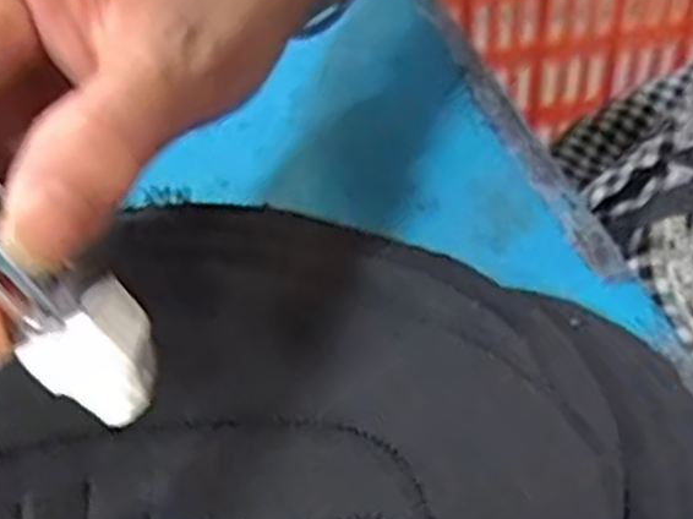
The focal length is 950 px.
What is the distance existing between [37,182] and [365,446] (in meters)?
0.096

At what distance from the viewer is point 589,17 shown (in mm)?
688

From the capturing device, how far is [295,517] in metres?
0.206

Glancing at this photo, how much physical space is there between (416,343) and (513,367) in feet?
0.082

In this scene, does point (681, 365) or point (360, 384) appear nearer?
point (360, 384)

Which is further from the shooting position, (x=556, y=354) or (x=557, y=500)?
(x=556, y=354)

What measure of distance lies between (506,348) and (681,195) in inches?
5.07

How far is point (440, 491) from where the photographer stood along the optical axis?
21.1 centimetres

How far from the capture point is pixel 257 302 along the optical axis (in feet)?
0.823

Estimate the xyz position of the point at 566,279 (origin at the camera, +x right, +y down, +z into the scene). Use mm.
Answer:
(66, 6, 285)

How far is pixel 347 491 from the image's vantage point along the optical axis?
210 millimetres

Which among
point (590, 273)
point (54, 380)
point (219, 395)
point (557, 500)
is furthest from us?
point (590, 273)

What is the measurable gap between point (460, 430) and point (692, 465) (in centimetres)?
5.9

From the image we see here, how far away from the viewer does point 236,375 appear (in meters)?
0.235

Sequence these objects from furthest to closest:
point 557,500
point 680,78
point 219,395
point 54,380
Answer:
1. point 680,78
2. point 219,395
3. point 557,500
4. point 54,380

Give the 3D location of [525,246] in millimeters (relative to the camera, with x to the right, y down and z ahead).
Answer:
(56, -4, 299)

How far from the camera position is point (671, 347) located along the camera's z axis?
26.6cm

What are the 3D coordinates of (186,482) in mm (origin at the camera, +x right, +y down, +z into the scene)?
(-36, 51, 213)

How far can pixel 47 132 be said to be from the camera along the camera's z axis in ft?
0.569

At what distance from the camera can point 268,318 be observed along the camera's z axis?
247mm

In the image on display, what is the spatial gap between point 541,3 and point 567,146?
0.787ft

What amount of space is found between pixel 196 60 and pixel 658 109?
1.168ft

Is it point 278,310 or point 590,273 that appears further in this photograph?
point 590,273
